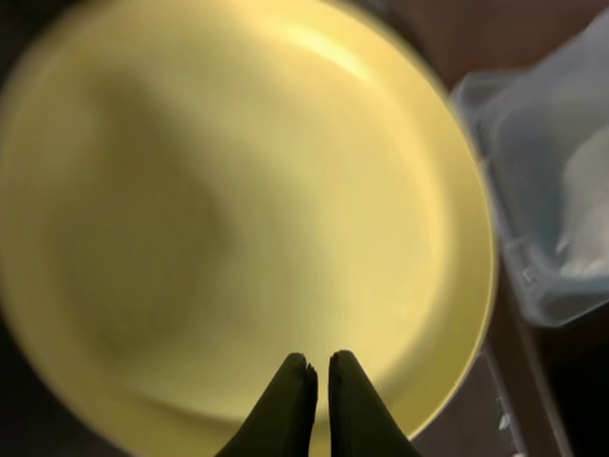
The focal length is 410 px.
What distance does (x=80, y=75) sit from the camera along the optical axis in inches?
5.33

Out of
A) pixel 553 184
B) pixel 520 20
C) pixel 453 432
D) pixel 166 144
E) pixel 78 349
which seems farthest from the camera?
pixel 520 20

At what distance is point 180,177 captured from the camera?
154 millimetres

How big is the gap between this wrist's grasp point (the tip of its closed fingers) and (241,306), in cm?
6.7

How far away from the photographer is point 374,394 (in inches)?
2.80

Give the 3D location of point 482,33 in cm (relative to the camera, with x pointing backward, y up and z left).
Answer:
(-25.0, 12.0, -11.0)

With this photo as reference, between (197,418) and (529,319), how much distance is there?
16.2 cm

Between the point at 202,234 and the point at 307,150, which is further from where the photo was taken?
the point at 307,150

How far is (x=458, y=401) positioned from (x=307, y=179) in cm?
11.7

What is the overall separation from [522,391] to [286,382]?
16.4 centimetres

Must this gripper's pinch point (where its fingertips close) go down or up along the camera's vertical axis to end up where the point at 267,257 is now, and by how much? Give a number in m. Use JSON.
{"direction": "up", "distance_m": 0.022}

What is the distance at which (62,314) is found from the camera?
129 mm

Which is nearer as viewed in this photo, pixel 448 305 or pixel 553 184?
pixel 448 305

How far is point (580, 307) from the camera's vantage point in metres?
0.218

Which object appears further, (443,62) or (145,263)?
(443,62)

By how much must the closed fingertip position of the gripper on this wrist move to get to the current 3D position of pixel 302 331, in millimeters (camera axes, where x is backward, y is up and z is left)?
(-67, -7, 2)

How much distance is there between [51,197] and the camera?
0.130 m

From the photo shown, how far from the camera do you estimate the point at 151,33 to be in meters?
0.146

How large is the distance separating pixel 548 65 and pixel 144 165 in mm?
260

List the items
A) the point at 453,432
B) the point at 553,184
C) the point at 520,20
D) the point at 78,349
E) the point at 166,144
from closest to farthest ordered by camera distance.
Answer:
the point at 78,349 → the point at 166,144 → the point at 453,432 → the point at 553,184 → the point at 520,20

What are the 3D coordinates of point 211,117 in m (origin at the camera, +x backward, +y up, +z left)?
(-0.160, 0.043, 0.036)

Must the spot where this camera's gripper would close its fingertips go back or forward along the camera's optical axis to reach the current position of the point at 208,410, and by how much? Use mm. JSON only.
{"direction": "forward", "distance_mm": 47}

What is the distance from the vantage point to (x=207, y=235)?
0.156m

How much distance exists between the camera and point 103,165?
14.0 centimetres

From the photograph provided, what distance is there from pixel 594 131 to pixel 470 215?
0.138 m

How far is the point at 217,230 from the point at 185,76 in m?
0.059

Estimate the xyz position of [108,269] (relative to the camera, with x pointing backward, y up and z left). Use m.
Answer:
(-0.138, -0.014, 0.065)
